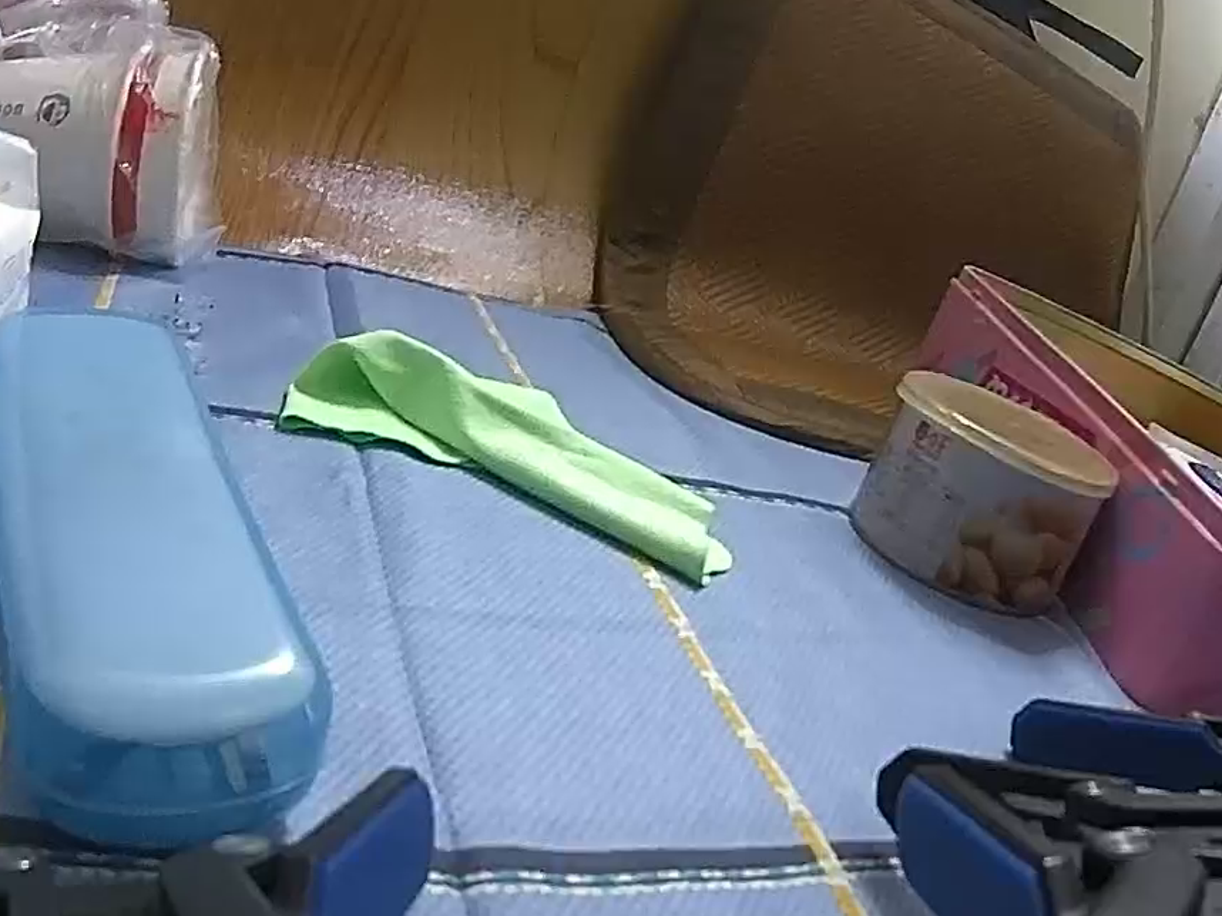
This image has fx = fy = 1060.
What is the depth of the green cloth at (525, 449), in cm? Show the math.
Real size ≈ 12.6 cm
Endpoints: (306, 366), (709, 519)
Apparent size = √((709 − 306)² + (519 − 366)²) = 431 px
Depth = focal length × real size / apparent size = 1060 × 12.6 / 431 = 31.0 cm
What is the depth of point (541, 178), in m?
0.510
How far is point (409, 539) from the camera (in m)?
0.246
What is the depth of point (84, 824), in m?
0.128
